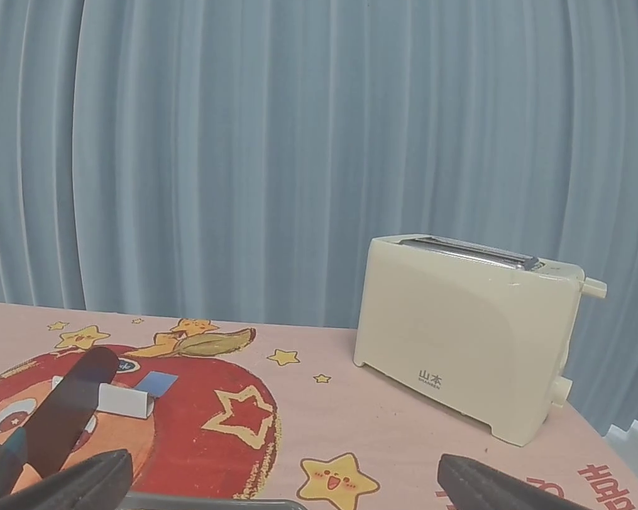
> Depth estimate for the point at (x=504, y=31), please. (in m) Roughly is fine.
0.83 metres
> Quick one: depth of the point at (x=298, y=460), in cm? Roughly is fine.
23 centimetres
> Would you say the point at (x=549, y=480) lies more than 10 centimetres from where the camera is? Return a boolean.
true
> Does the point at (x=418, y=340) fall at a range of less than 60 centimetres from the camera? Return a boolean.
true
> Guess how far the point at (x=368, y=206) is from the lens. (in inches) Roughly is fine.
37 inches
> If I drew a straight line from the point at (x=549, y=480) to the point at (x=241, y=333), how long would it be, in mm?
409 millimetres
